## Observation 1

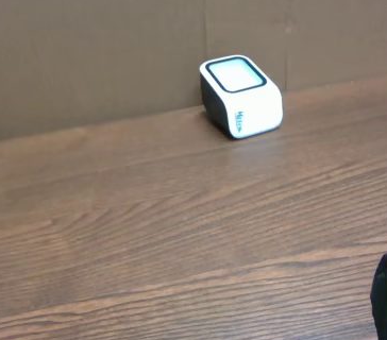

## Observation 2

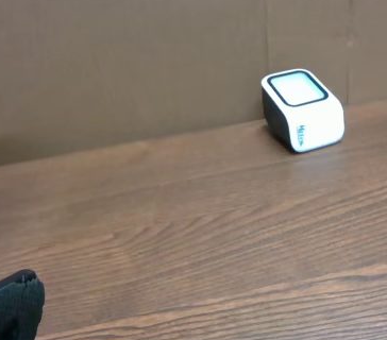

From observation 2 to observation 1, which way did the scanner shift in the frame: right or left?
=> left
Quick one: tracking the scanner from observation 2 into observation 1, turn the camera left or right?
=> left
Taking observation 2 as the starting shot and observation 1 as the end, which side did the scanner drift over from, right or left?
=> right
